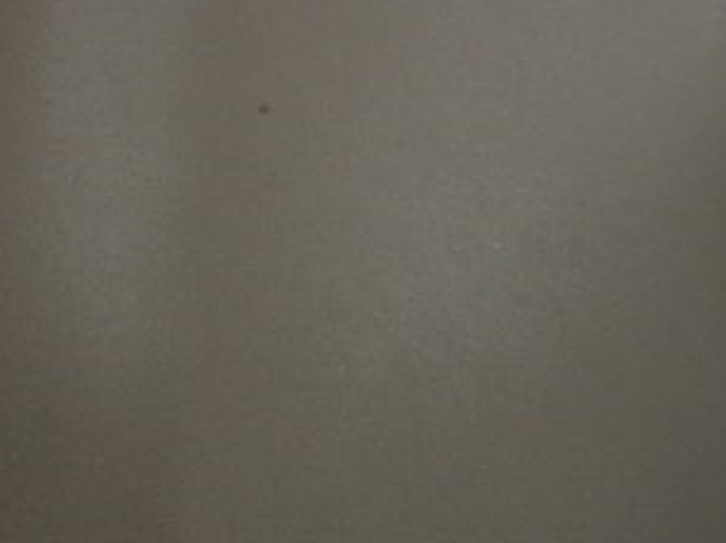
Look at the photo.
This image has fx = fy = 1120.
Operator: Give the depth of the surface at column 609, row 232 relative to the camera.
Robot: Roughly 13.8 in from the viewpoint.
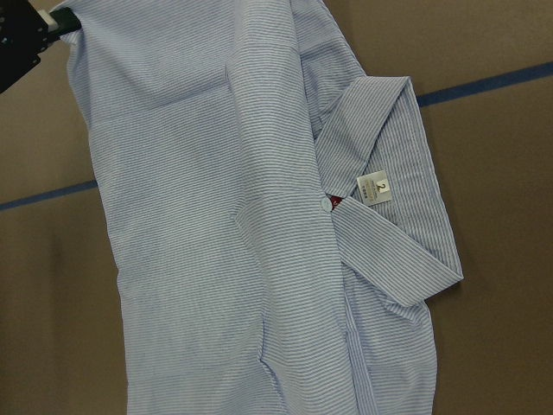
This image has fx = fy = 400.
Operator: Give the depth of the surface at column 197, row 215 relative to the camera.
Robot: Roughly 16.0 in from the viewpoint.
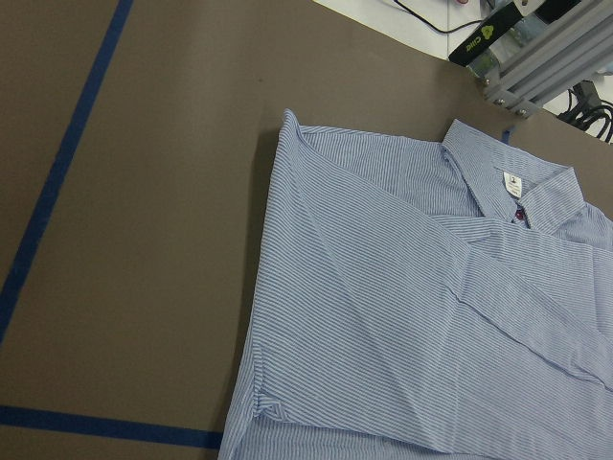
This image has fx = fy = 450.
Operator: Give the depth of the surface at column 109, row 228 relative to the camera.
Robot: Roughly 11.8 in from the viewpoint.
